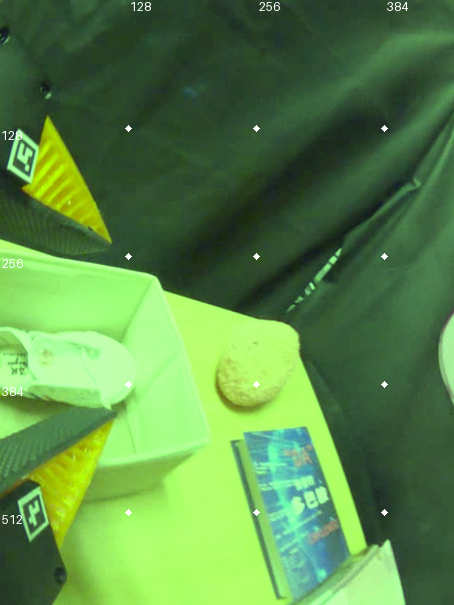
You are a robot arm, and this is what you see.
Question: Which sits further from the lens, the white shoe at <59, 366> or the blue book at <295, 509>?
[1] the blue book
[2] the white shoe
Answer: [1]

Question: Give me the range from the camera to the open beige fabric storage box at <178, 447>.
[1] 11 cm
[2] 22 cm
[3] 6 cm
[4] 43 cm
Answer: [2]

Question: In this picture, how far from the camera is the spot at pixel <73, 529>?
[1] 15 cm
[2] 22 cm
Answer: [2]

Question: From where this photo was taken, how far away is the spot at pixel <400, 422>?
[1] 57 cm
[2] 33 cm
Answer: [1]

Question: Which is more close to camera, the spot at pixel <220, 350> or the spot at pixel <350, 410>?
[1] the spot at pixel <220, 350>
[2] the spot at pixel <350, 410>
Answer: [1]

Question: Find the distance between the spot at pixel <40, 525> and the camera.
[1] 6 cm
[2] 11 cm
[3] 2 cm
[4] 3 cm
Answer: [1]

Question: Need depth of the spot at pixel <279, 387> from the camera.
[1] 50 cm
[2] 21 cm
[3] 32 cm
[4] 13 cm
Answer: [1]

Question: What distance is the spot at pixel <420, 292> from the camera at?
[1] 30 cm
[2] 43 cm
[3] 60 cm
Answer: [3]

